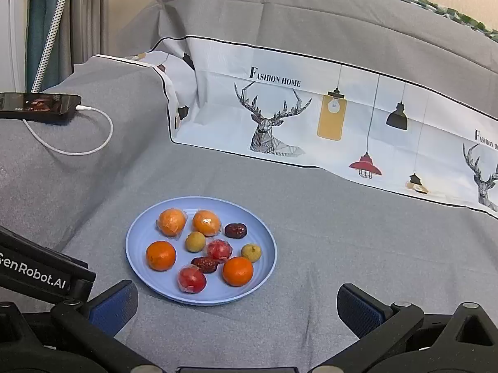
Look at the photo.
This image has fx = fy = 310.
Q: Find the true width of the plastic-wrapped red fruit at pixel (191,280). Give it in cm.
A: approx. 3.3 centimeters
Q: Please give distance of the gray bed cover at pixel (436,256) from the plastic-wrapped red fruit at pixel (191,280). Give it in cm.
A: approx. 42.5 centimeters
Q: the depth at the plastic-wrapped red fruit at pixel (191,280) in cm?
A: approx. 34.7 centimeters
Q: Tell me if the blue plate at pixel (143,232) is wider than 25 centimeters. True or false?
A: false
